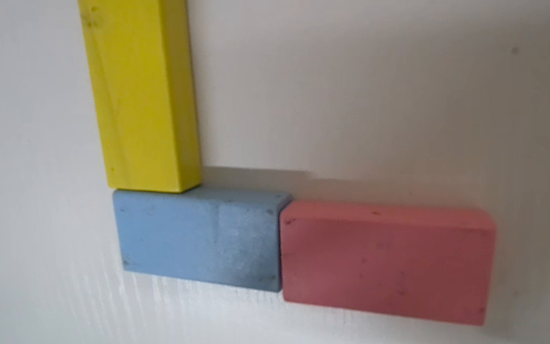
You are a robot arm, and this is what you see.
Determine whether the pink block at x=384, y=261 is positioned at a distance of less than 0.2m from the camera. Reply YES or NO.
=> YES
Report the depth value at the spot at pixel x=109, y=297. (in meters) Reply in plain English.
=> The distance between the camera and the spot at pixel x=109, y=297 comes out to 0.150m.
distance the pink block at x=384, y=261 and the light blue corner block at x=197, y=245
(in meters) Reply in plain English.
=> From the pink block at x=384, y=261 to the light blue corner block at x=197, y=245 it is 0.061m.
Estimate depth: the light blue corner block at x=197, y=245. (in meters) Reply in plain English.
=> Seen from the camera, the light blue corner block at x=197, y=245 lies at a depth of 0.120m.
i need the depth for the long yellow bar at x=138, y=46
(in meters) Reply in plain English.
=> The depth of the long yellow bar at x=138, y=46 is 0.115m.
